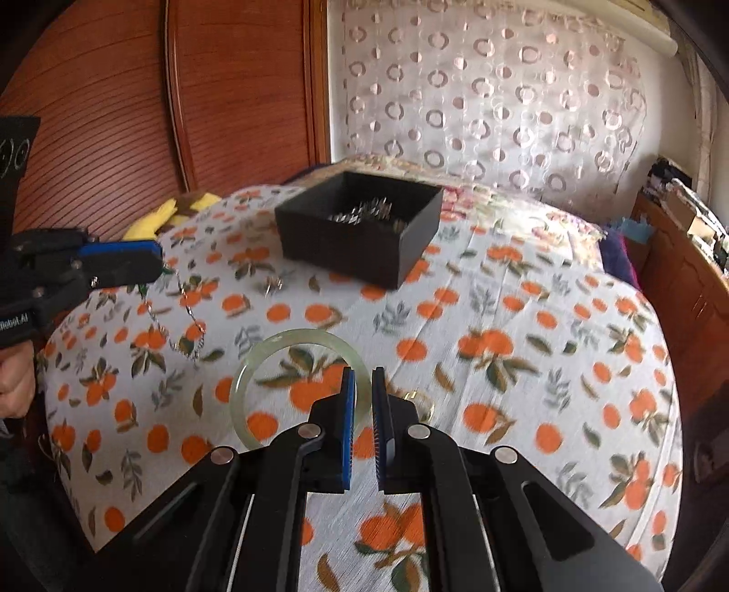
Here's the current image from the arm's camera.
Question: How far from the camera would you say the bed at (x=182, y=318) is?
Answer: 21.9 cm.

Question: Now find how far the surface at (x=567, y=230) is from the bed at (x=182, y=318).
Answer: 127.4 cm.

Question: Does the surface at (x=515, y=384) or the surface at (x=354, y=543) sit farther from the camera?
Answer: The surface at (x=515, y=384).

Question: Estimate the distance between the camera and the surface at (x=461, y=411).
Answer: 15.8 cm.

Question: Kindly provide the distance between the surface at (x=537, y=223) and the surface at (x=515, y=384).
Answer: 104.4 cm.

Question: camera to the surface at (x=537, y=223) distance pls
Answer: 93.3 cm.

